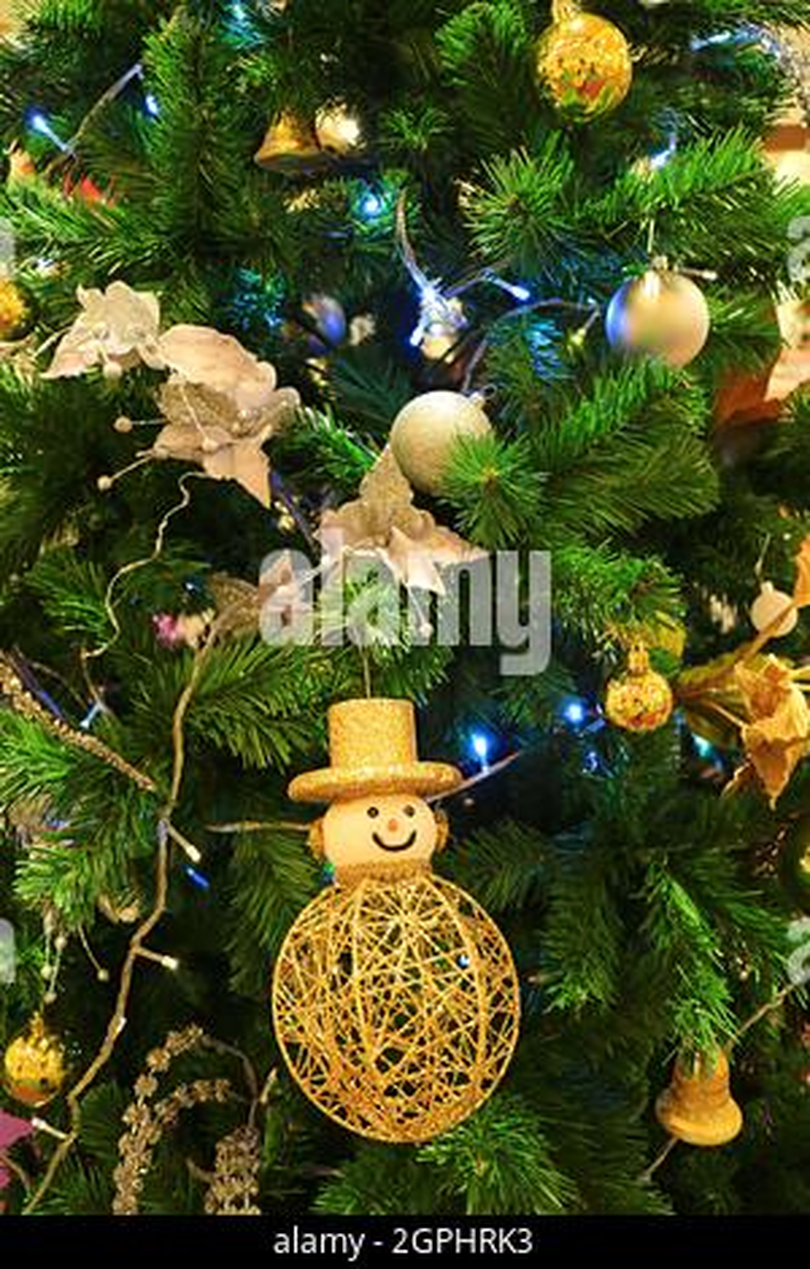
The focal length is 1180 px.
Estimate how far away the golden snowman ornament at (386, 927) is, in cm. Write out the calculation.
Endpoints: (397, 698), (395, 1144)
Actual size ≈ 19.5 cm
Size in pixels = sqrt((397 - 395)^2 + (1144 - 698)^2) = 446 px
Depth = focal length * actual size / size in pixels = 1180 * 19.5 / 446 = 51.6 cm
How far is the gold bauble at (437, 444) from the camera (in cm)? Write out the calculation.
Endpoints: (474, 397), (403, 476)
Actual size ≈ 5.2 cm
Size in pixels = sqrt((474 - 403)^2 + (476 - 397)^2) = 106 px
Depth = focal length * actual size / size in pixels = 1180 * 5.2 / 106 = 57.9 cm
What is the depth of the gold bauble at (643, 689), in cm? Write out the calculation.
Endpoints: (639, 644), (639, 734)
Actual size ≈ 4.5 cm
Size in pixels = 734 - 644 = 90 px
Depth = focal length * actual size / size in pixels = 1180 * 4.5 / 90 = 59.0 cm
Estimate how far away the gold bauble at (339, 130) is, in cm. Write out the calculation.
Endpoints: (339, 103), (339, 157)
Actual size ≈ 3.3 cm
Size in pixels = 157 - 103 = 54 px
Depth = focal length * actual size / size in pixels = 1180 * 3.3 / 54 = 72.1 cm
